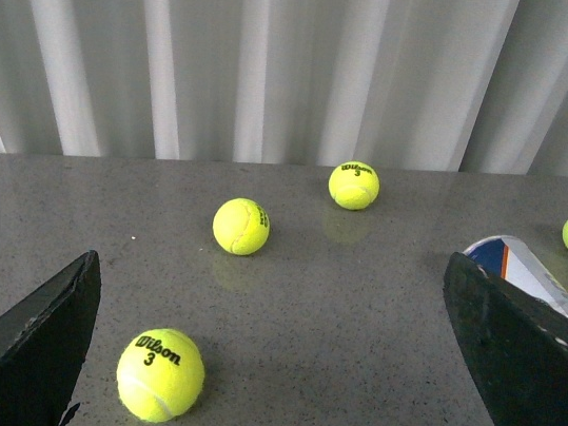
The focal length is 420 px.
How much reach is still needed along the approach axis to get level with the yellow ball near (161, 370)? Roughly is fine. Roughly 0.12m ahead of the tips.
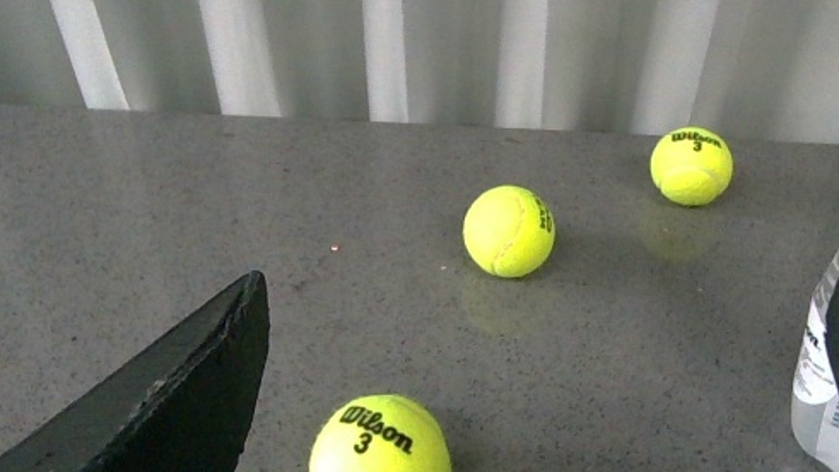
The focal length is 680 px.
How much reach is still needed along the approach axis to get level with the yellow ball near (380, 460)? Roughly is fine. Roughly 0.12m ahead of the tips.
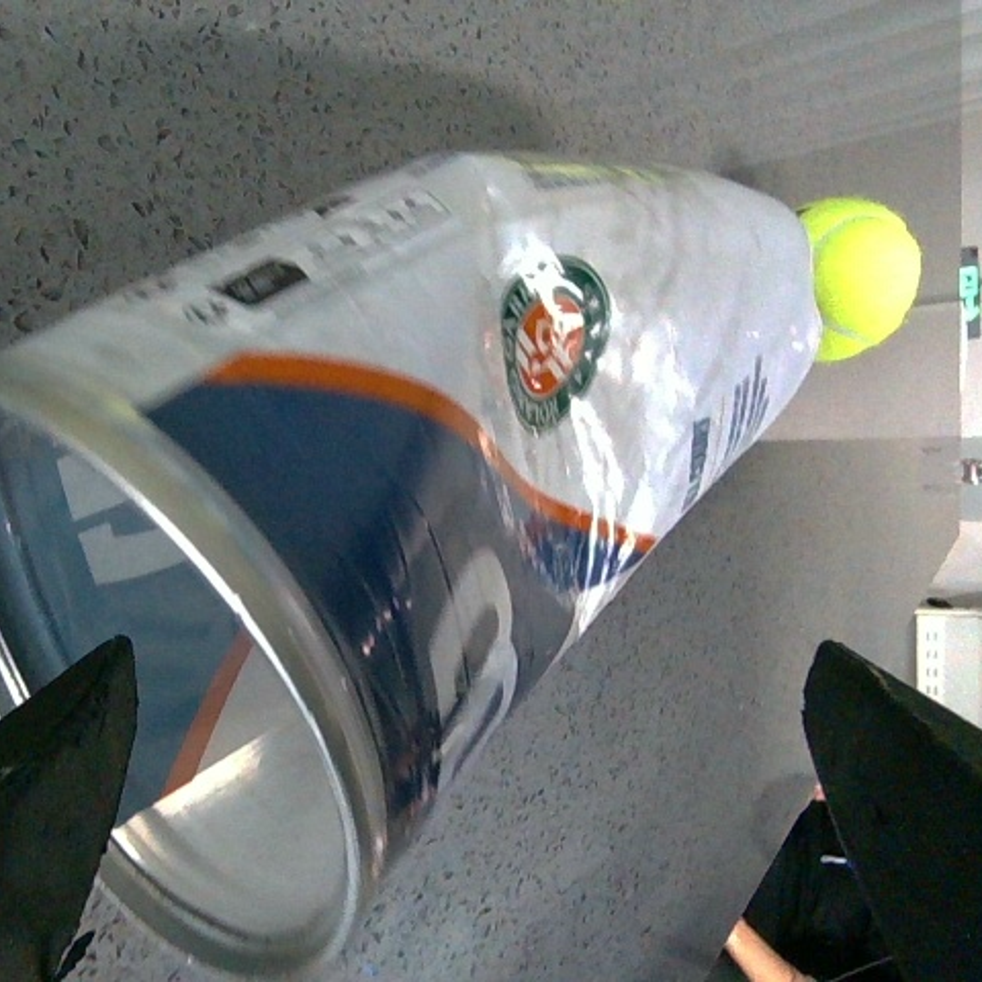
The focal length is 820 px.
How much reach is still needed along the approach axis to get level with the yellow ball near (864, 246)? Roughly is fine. Roughly 0.26m ahead of the tips.
